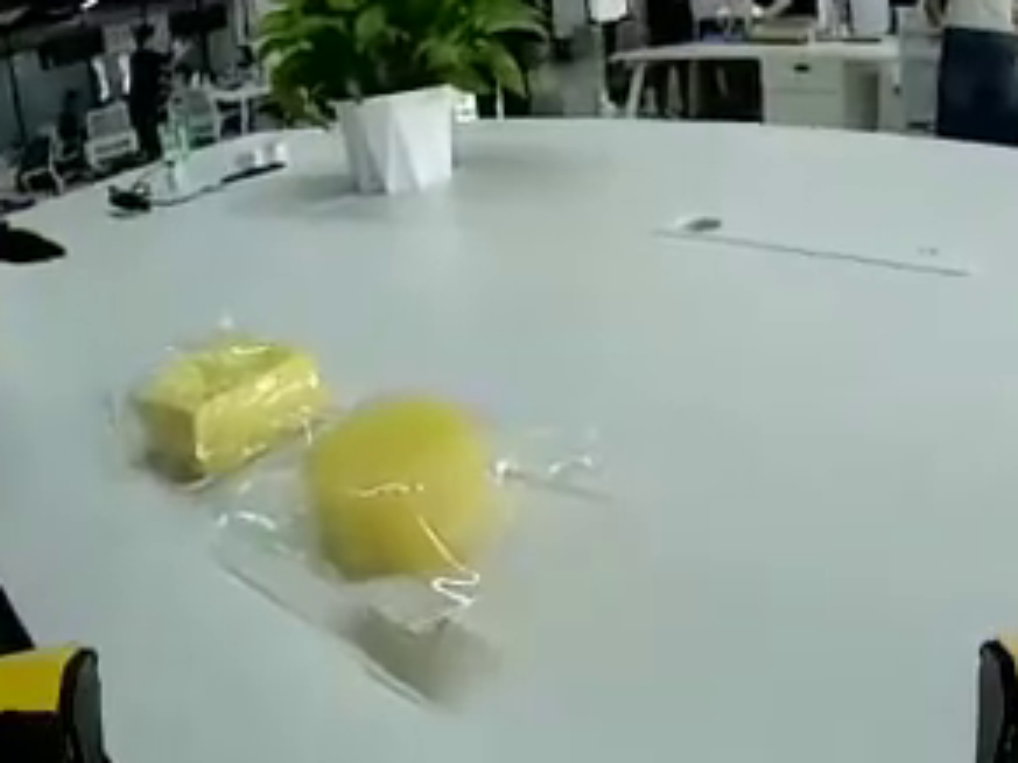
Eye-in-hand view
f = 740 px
### Looking from the bottom of the picture upward, is the yellow silicone block @ (407, 502) seen later than the potted plant?
no

### Suppose scene points in front of the lens get negative z values. Which object's z is the minimum of the two, the potted plant or the yellow silicone block @ (407, 502)?
the potted plant

